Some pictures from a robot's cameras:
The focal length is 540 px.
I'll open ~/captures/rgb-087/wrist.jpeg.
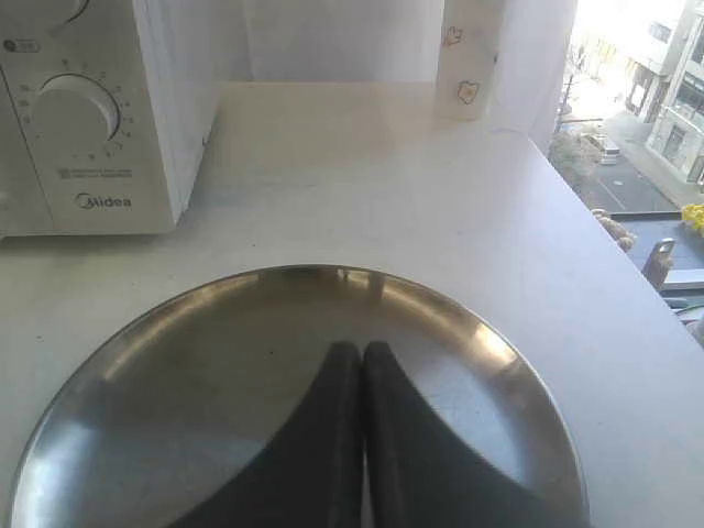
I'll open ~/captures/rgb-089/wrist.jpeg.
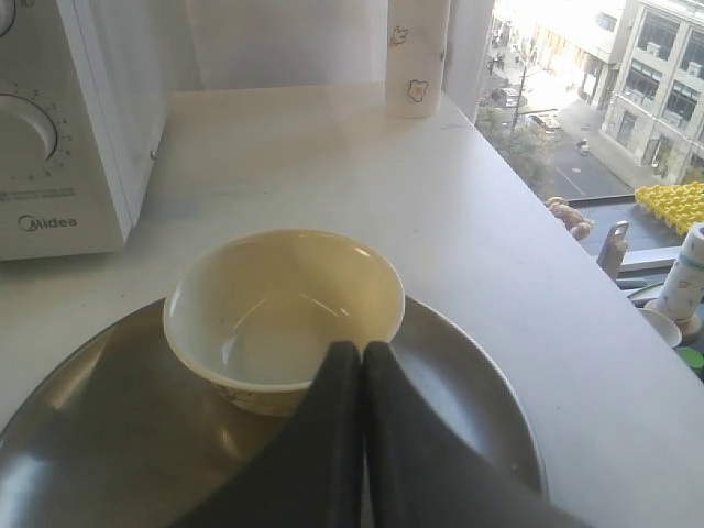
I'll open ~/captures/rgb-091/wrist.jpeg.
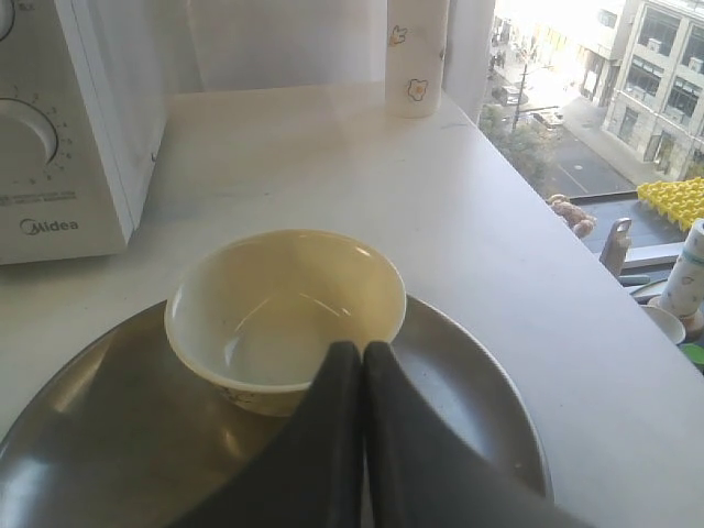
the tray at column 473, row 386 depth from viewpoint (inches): 12.1
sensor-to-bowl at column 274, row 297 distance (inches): 13.7
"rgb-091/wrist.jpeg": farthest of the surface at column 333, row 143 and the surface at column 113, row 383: surface at column 333, row 143
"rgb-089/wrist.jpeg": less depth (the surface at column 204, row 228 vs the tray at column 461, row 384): tray at column 461, row 384
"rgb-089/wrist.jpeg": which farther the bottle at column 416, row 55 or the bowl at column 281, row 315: bottle
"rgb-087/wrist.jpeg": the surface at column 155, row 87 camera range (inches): 13.8
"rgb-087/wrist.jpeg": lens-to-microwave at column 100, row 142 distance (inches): 13.7
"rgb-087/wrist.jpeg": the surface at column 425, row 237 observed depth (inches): 17.8
